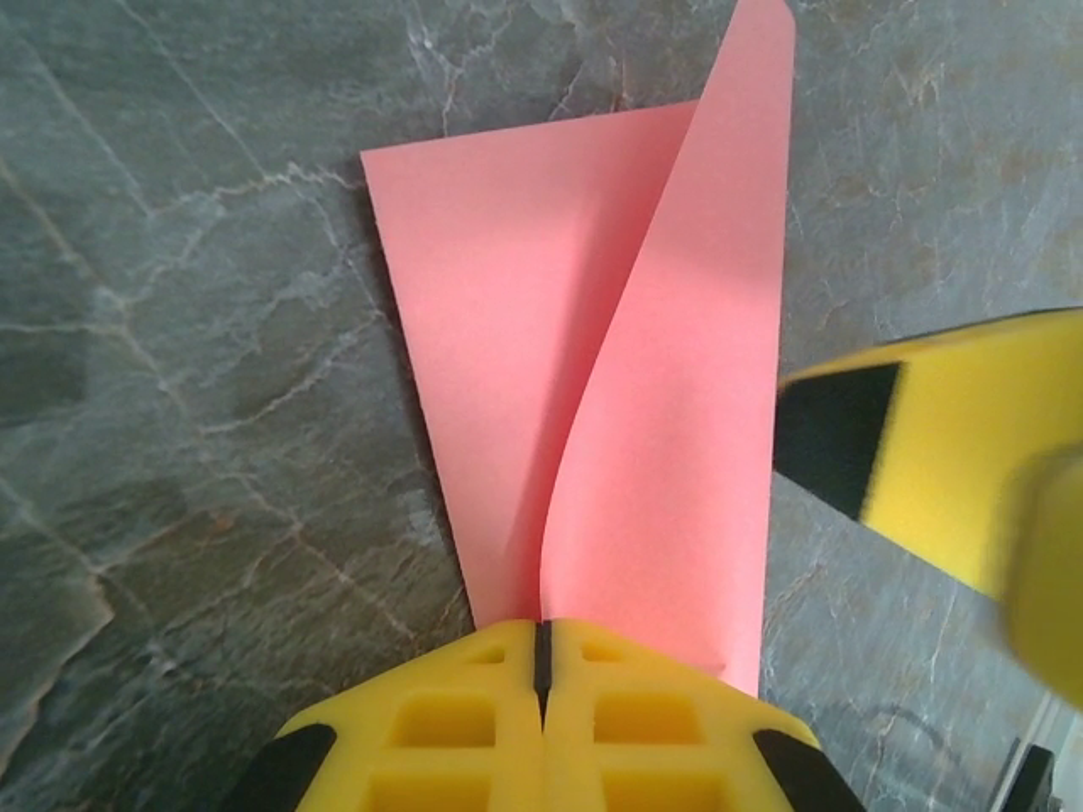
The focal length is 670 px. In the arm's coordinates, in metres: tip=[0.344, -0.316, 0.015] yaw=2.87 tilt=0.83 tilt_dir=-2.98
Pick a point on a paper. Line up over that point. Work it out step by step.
Paper: pixel (677, 389)
Going straight down, the gripper lands at: (526, 646)
Error right in the image ≈ 0.026 m
Error up in the image ≈ 0.035 m
Image right, in the arm's axes = (cos(yaw), sin(yaw)) = (cos(2.87), sin(2.87)) = (-0.963, 0.268)
Image up, in the arm's axes = (-sin(yaw), cos(yaw)) = (-0.268, -0.963)
Move = error right × image right + error up × image up = 0.026 × (-0.963, 0.268) + 0.035 × (-0.268, -0.963) = (-0.034, -0.027) m
Target = tip + move = (0.344, -0.316) + (-0.034, -0.027) = (0.310, -0.343) m
Distance to move = √((-0.034)² + (-0.027)²) = 0.043 m
Already lined up (within 0.02 m)? 0.043 ≥ 0.02, so no
